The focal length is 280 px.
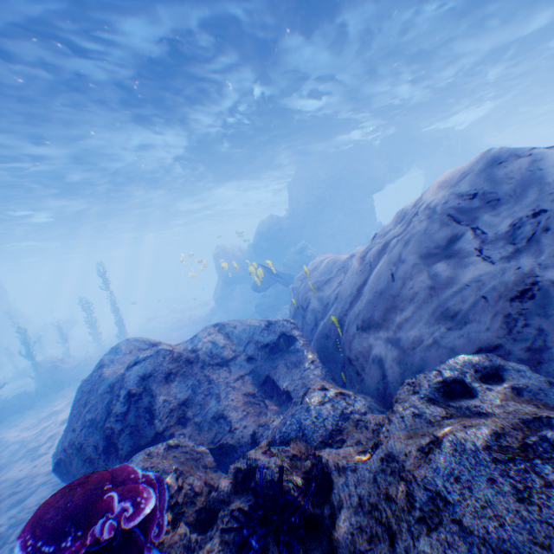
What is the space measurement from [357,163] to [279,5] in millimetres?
19047

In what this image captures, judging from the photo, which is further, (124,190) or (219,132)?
(124,190)

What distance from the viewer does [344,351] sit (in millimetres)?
4977

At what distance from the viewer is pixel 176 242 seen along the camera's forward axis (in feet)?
231

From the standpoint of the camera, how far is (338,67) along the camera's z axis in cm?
1318

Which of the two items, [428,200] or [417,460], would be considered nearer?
[417,460]

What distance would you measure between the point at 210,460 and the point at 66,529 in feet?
6.44

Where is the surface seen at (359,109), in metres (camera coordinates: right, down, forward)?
(5.51, -11.16, 18.45)

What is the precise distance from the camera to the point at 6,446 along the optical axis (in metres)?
11.0

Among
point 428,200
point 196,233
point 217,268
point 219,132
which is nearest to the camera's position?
point 428,200

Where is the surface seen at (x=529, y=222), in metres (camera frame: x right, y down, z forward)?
(2.96, -0.63, 3.25)

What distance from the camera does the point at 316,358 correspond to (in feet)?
17.9

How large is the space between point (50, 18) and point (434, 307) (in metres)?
11.9

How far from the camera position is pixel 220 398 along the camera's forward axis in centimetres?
477

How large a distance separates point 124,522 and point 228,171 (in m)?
25.6

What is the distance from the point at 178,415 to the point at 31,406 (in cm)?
1597

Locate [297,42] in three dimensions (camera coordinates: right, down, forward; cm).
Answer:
(80, -923, 1092)

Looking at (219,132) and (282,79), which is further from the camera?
(219,132)

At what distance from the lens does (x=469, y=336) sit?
298 cm

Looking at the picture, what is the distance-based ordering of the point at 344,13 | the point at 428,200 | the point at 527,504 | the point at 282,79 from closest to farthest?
the point at 527,504 → the point at 428,200 → the point at 344,13 → the point at 282,79

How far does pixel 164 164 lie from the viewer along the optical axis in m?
19.5

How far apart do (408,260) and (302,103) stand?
1512 cm

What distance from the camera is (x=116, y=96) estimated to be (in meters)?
11.4
